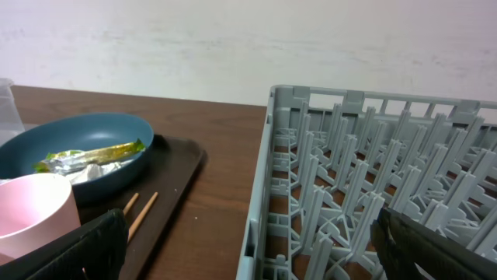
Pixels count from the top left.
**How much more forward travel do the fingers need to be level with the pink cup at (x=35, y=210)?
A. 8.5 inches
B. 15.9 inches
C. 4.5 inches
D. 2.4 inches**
C. 4.5 inches

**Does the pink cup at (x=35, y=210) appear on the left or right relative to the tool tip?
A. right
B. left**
B. left

